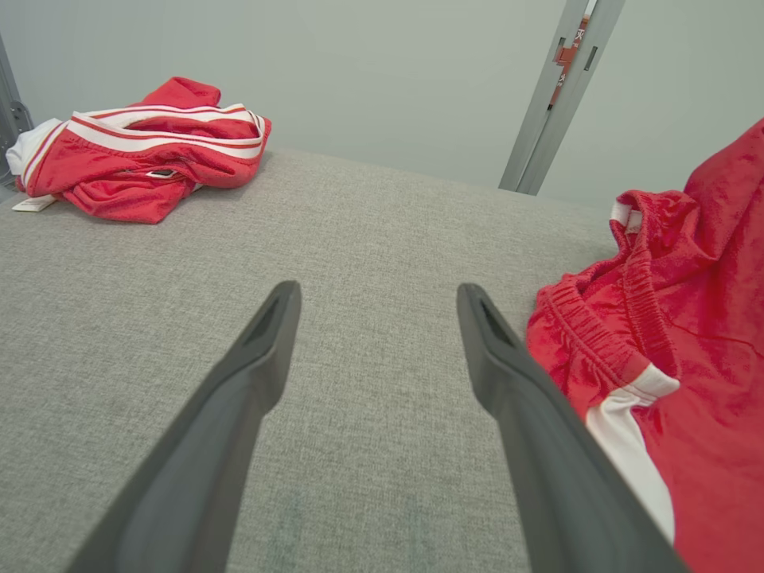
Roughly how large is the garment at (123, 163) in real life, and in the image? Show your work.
Actual size ~ 19.5 cm
Edges: (30, 195), (261, 117)
Apparent size = sqrt((261 - 30)**2 + (195 - 117)**2) = 244 px
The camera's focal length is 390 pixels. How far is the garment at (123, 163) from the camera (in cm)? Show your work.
Depth = focal length * actual size / apparent size = 390 * 19.5 / 244 = 31.2 cm
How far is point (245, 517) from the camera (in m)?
0.148
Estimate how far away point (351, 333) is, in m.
0.220
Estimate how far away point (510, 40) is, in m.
0.583
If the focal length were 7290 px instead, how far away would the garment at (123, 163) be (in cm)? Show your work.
Depth = focal length * actual size / apparent size = 7290 * 19.5 / 244 = 582.6 cm
